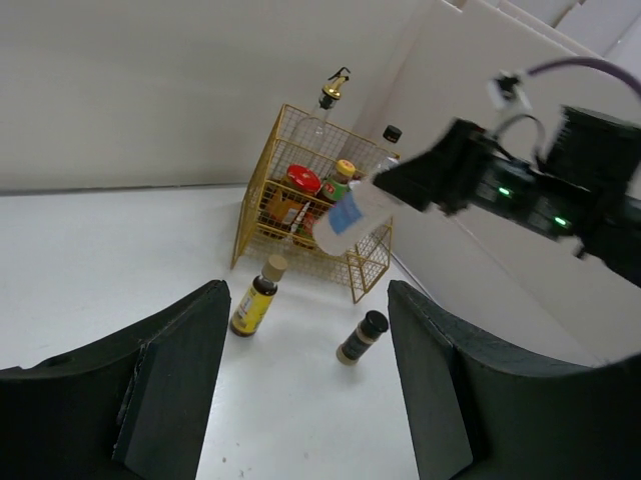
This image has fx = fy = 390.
Give the pixel coordinates of the white bottle. Answer absent if you can't see it.
Answer: (346,222)
